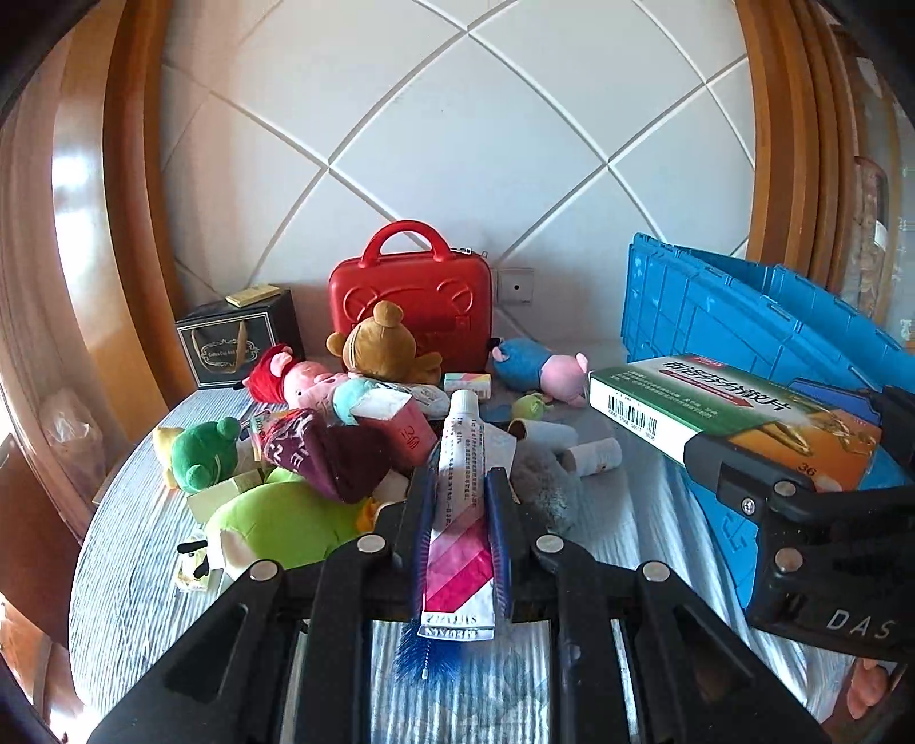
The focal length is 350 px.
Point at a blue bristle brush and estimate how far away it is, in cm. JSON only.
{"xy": [421, 653], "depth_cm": 25.5}
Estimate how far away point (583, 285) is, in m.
0.73
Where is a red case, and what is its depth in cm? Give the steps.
Location: (412, 298)
Opposite edges: (339, 263), (492, 318)
Size in pixels = sqrt((492 - 339)^2 + (318 - 263)^2) = 163 px
Actual size: about 28.8 cm
Depth = focal length * actual size / size in pixels = 350 * 28.8 / 163 = 61.8 cm
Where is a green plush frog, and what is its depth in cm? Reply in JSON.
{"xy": [203, 452], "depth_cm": 38.4}
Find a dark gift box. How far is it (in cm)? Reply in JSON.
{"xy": [235, 338], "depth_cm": 60.4}
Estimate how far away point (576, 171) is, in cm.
59.4
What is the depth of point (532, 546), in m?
0.07
